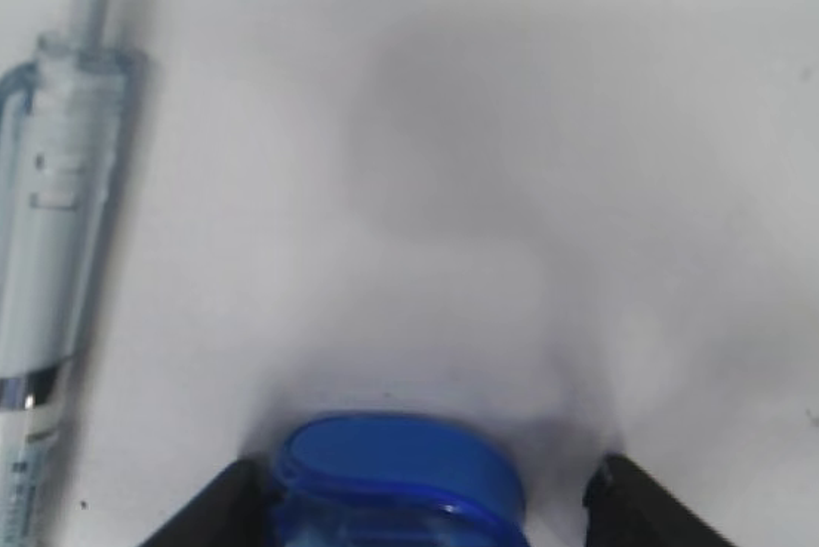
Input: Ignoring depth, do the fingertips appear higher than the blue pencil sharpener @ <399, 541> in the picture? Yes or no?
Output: Yes.
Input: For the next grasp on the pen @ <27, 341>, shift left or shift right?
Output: Looks like left.
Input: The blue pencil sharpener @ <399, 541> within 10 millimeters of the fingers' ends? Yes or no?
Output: No.
